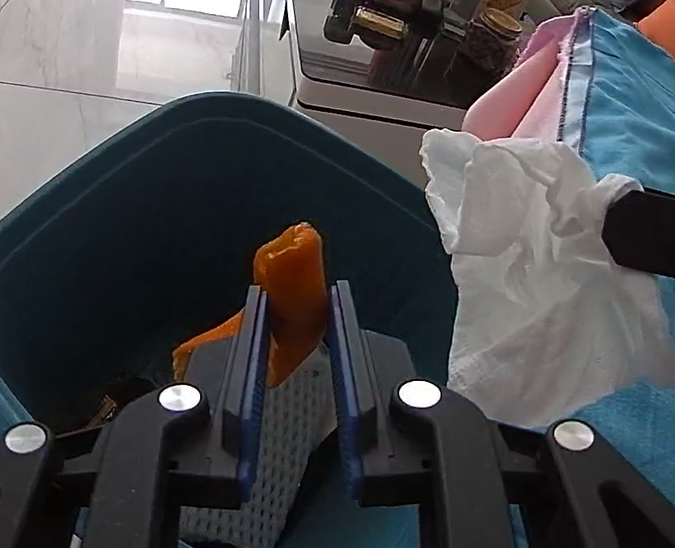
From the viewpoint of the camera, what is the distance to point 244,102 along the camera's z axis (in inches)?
8.79

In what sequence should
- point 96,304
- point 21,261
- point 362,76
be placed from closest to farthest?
point 21,261 → point 96,304 → point 362,76

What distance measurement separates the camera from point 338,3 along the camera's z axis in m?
0.871

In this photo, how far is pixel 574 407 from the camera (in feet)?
0.444

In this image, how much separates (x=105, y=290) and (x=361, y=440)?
0.602ft

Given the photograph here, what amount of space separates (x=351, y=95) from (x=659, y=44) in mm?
1519

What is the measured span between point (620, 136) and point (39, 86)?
1.190 metres

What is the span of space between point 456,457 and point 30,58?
134.6 cm

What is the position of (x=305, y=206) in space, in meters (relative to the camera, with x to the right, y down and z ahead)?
(-0.015, -0.032, 0.242)

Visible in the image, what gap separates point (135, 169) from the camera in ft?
0.670

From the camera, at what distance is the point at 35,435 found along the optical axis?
66 millimetres

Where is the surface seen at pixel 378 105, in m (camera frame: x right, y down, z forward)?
(0.064, -0.252, 0.737)

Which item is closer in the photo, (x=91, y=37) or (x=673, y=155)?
(x=673, y=155)

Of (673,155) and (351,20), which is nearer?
(673,155)

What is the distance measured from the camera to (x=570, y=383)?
0.137m

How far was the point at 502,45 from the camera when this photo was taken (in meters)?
0.856

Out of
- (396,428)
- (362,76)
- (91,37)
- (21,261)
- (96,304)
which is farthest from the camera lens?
(91,37)

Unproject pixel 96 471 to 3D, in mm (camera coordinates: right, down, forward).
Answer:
(-35, 32, 66)

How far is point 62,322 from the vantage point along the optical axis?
202mm

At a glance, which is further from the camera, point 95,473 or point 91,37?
point 91,37

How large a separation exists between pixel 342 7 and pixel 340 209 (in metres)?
0.788

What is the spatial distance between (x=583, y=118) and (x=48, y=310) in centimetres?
27.7

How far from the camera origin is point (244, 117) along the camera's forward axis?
22.2 centimetres
